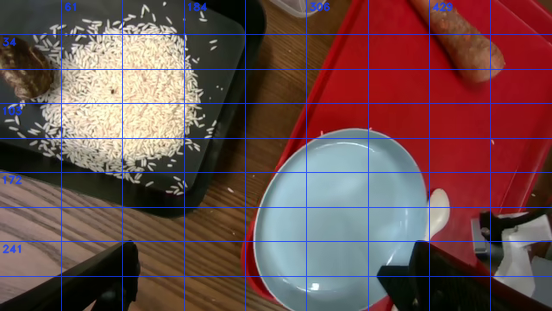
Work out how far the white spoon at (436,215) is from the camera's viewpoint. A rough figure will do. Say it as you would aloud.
Twelve inches.

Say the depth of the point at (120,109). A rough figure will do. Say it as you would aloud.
Nine inches.

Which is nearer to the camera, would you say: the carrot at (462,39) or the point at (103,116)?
The point at (103,116).

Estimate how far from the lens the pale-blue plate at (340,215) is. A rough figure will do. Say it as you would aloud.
Eleven inches.

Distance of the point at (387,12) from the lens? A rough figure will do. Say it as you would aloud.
Eleven inches.

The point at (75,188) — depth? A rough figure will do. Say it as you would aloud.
Eight inches.

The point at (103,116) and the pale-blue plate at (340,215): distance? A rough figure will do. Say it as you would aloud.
Nine inches.

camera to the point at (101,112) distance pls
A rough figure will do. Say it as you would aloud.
Nine inches.

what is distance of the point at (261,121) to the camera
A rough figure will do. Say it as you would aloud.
Ten inches.

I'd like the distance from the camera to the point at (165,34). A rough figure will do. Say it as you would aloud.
Nine inches.

